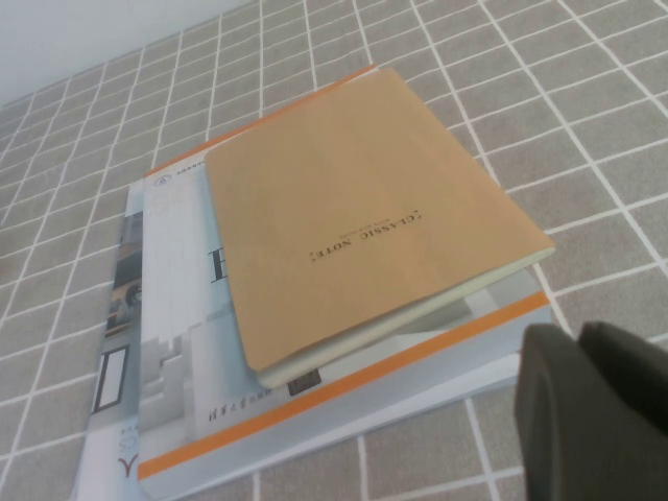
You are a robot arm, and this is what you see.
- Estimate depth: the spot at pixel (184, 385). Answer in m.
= 0.300
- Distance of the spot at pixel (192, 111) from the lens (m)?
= 0.565
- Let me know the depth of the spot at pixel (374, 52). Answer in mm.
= 512
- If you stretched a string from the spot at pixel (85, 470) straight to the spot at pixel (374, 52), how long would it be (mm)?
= 371
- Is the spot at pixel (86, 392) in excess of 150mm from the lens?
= Yep
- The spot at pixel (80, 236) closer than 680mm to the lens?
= Yep
